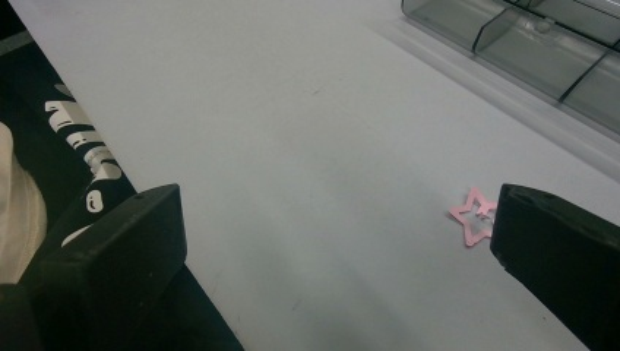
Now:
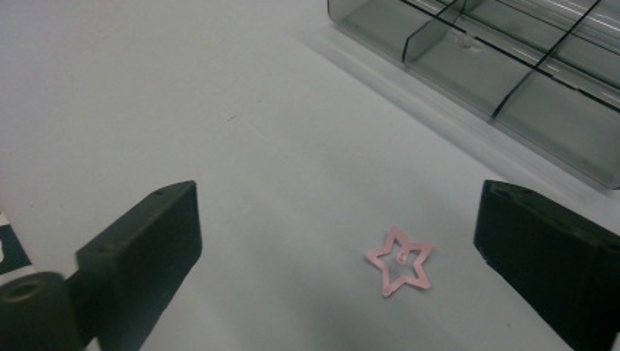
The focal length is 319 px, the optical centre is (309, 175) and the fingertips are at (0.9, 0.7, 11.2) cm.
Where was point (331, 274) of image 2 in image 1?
[417, 225]
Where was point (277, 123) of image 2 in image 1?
[357, 99]
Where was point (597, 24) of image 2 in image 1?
out of view
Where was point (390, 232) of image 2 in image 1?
[470, 193]
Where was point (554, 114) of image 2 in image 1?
out of view
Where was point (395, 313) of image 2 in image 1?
[476, 263]
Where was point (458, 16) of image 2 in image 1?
[522, 13]
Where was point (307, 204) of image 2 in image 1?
[391, 167]
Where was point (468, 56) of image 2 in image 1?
[535, 47]
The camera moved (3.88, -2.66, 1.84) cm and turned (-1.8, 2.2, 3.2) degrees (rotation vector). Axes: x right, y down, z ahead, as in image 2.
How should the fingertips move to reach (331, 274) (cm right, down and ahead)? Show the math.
Match in image 1: (417, 225)
Lens distortion: small
Without the rotation = (417, 225) rotated by (1.8, -2.2, -3.2) degrees = (405, 209)
Shift in x = 405 - 331 = 74 px
Pixels from centre = 405 - 309 = 96 px
Depth = (focal length * move right - pixels from centre * move ahead) / shift = (319 * 3.88 - 96 * 1.84) / 74 = (1237.72 - 176.64) / 74 = 1061.08 / 74 = 14.3 cm
Right of the camera = (x - centre x) * depth / focal length = (331 - 309) * 14.3 / 319 = 1.0 cm
Down from the camera = (y - centre y) * depth / focal length = (274 - 175) * 14.3 / 319 = 4.4 cm
From the fingertips = (right, down, depth) - fingertips = (1.0, 4.4, 14.3) - (0.9, 0.7, 11.2) = (0.1, 3.7, 3.1) cm
Between the fingers? no
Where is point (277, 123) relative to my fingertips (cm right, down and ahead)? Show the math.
Match in image 1: (357, 99)
Lens distortion: small
Without the rotation = (357, 99) rotated by (1.8, -2.2, -3.2) degrees = (340, 86)
Shift in x = 340 - 277 = 63 px
Pixels from centre = 340 - 309 = 31 px
Depth = (focal length * move right - pixels from centre * move ahead) / shift = (319 * 3.88 - 31 * 1.84) / 63 = (1237.72 - 57.04) / 63 = 1180.68 / 63 = 18.7 cm
Right of the camera = (x - centre x) * depth / focal length = (277 - 309) * 18.7 / 319 = -1.9 cm
Down from the camera = (y - centre y) * depth / focal length = (123 - 175) * 18.7 / 319 = -3.0 cm
From the fingertips = (right, down, depth) - fingertips = (-1.9, -3.0, 18.7) - (0.9, 0.7, 11.2) = (-2.8, -3.7, 7.5) cm
Between the fingers? no
